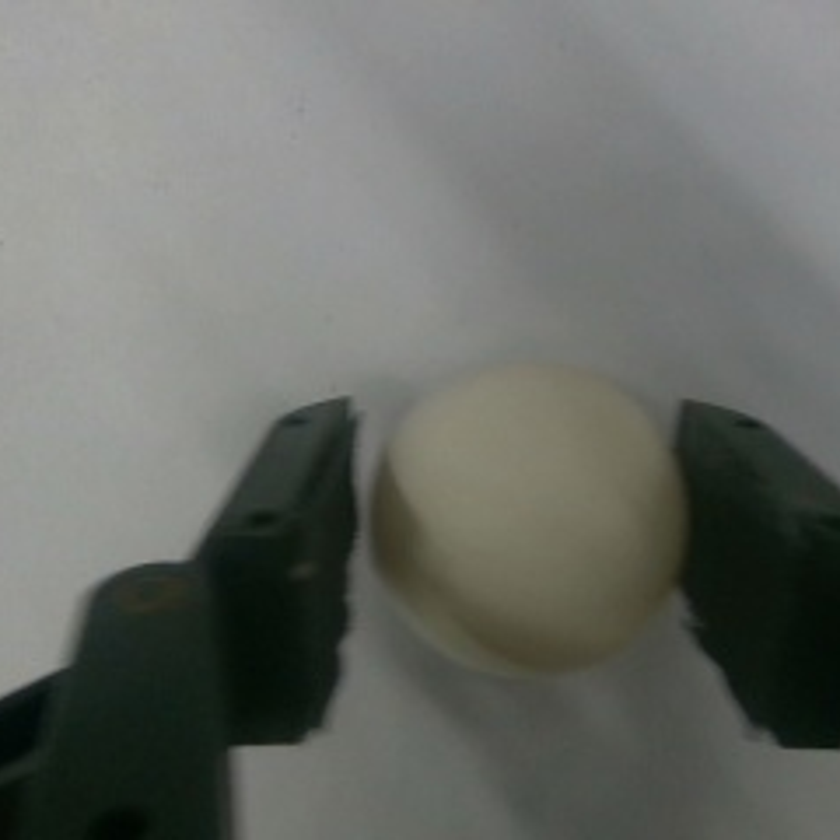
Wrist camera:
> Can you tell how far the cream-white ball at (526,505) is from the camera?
roughly 8 cm
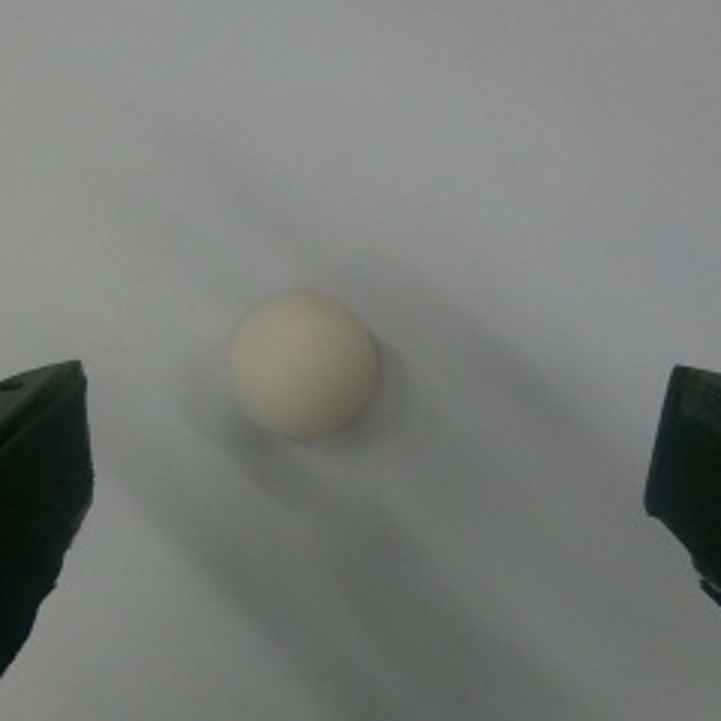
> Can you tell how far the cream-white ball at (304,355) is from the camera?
roughly 17 cm
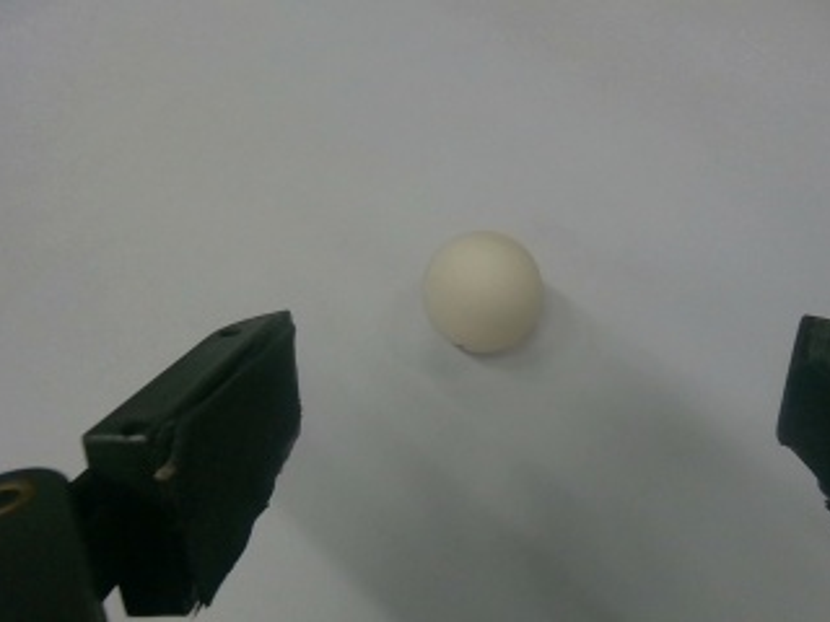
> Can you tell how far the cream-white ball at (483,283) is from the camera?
roughly 17 cm
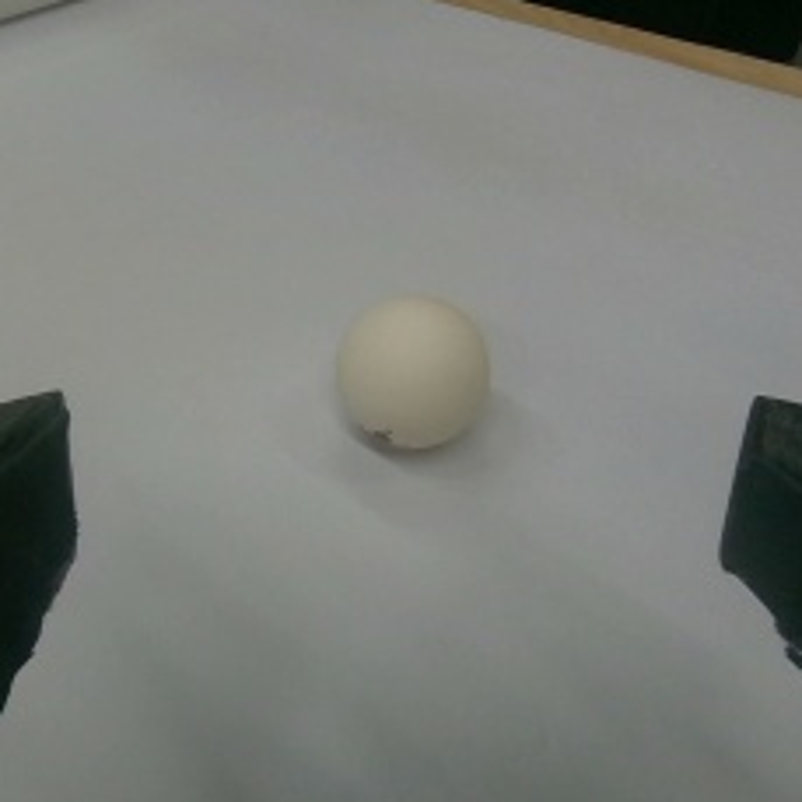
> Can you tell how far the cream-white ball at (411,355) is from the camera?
roughly 19 cm
